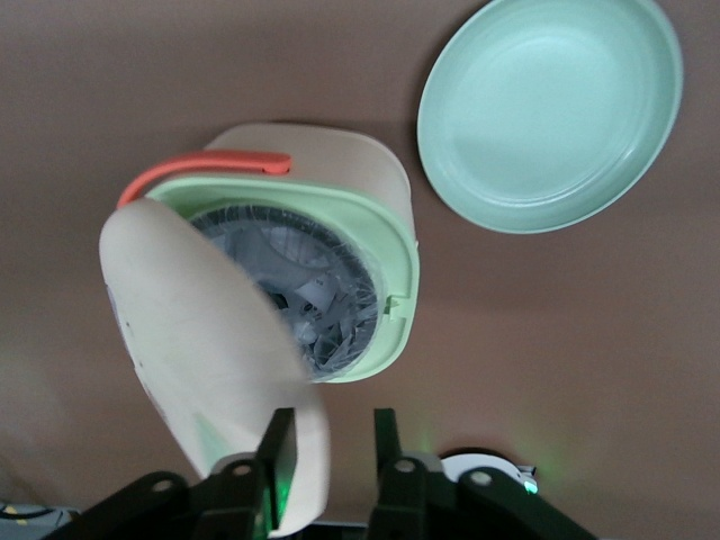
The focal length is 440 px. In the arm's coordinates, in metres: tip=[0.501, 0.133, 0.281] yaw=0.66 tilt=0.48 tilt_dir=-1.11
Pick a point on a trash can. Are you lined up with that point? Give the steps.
Trash can: at (338, 215)
Going straight down, the gripper lands at: (368, 242)
Gap right in the picture ≈ -0.017 m
Gap up in the picture ≈ 0.018 m
Picture right, in the arm's axes = (cos(yaw), sin(yaw)) = (cos(0.66), sin(0.66)) = (0.790, 0.613)
Picture up, in the arm's axes = (-sin(yaw), cos(yaw)) = (-0.613, 0.790)
Move = gap right × picture right + gap up × picture up = -0.017 × (0.790, 0.613) + 0.018 × (-0.613, 0.790) = (-0.024, 0.004) m
Target = tip + move = (0.501, 0.133) + (-0.024, 0.004) = (0.477, 0.137) m
Length of the move = √((-0.024)² + 0.004²) = 0.024 m
Lined up (within 0.02 m)? 0.024 ≥ 0.02, so no
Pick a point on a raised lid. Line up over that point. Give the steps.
Raised lid: at (208, 350)
Going straight down, the gripper lands at: (368, 242)
Gap right in the picture ≈ -0.055 m
Gap up in the picture ≈ 0.007 m (measured parallel to the ground, though from here the point appears below the landing spot)
Picture right, in the arm's axes = (cos(yaw), sin(yaw)) = (cos(0.66), sin(0.66)) = (0.790, 0.613)
Picture up, in the arm's axes = (-sin(yaw), cos(yaw)) = (-0.613, 0.790)
Move = gap right × picture right + gap up × picture up = -0.055 × (0.790, 0.613) + 0.007 × (-0.613, 0.790) = (-0.048, -0.028) m
Target = tip + move = (0.501, 0.133) + (-0.048, -0.028) = (0.453, 0.105) m
Length of the move = √((-0.048)² + (-0.028)²) = 0.056 m
Already lined up (within 0.02 m)? 0.056 ≥ 0.02, so no
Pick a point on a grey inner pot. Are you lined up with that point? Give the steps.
Grey inner pot: at (304, 282)
Going straight down, the gripper lands at: (368, 242)
Gap right in the picture ≈ -0.042 m
Gap up in the picture ≈ -0.035 m
Picture right, in the arm's axes = (cos(yaw), sin(yaw)) = (cos(0.66), sin(0.66)) = (0.790, 0.613)
Picture up, in the arm's axes = (-sin(yaw), cos(yaw)) = (-0.613, 0.790)
Move = gap right × picture right + gap up × picture up = -0.042 × (0.790, 0.613) + (-0.035) × (-0.613, 0.790) = (-0.012, -0.053) m
Target = tip + move = (0.501, 0.133) + (-0.012, -0.053) = (0.489, 0.080) m
Length of the move = √((-0.012)² + (-0.053)²) = 0.054 m
Lined up (within 0.02 m)? 0.054 ≥ 0.02, so no
